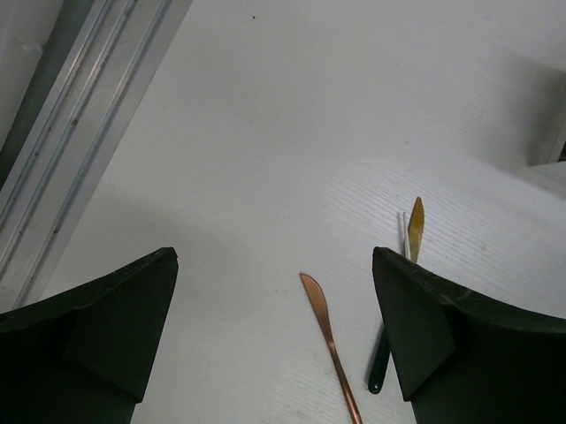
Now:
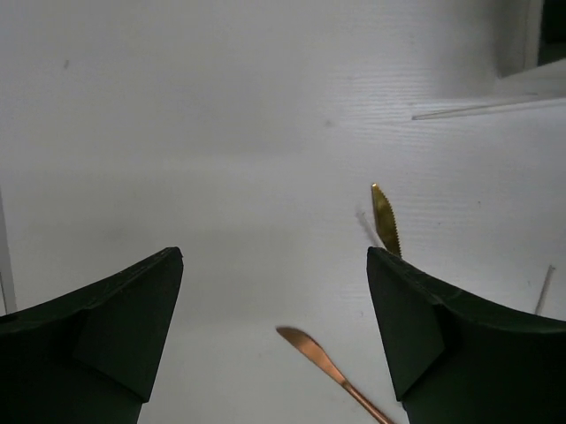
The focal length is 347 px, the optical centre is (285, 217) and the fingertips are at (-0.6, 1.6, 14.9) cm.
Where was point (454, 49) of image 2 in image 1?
[503, 134]
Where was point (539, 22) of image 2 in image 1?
[563, 143]
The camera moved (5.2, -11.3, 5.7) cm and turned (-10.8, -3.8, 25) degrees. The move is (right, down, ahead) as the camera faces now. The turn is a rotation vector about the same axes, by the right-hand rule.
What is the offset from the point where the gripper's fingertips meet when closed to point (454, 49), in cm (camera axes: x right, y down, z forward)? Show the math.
Match in image 1: (503, 134)
Lens distortion: small
Without the rotation = (503, 134) rotated by (10.8, 3.8, -25) degrees = (479, -48)
Disparity in y = -48 - 49 = -97 px
Pixels from centre = -48 - 217 = -265 px
Depth = (focal length · move down - pixels from centre · move ahead) / disparity = (347 · (-11.3) - (-265) · 5.7) / (-97) = (-3921.1 - (-1510.5)) / (-97) = -2410.6 / (-97) = 24.9 cm
Right of the camera ≈ 12.2 cm
Down from the camera ≈ -12.2 cm
From the fingertips = (right, down, depth) - fingertips = (12.2, -12.2, 24.9) - (-0.6, 1.6, 14.9) = (12.8, -13.8, 10.0) cm
Is that point where the fingertips would close? no
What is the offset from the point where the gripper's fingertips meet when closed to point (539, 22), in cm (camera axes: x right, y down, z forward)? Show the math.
Match in image 1: (563, 143)
Lens distortion: small
Without the rotation = (563, 143) rotated by (10.8, 3.8, -25) degrees = (550, -72)
Disparity in y = -72 - 22 = -94 px
Pixels from centre = -72 - 217 = -289 px
Depth = (focal length · move down - pixels from centre · move ahead) / disparity = (347 · (-11.3) - (-289) · 5.7) / (-94) = (-3921.1 - (-1647.3)) / (-94) = -2273.8 / (-94) = 24.2 cm
Right of the camera ≈ 17.9 cm
Down from the camera ≈ -13.8 cm
From the fingertips = (right, down, depth) - fingertips = (17.9, -13.8, 24.2) - (-0.6, 1.6, 14.9) = (18.5, -15.4, 9.3) cm
Is that point where the fingertips would close? no
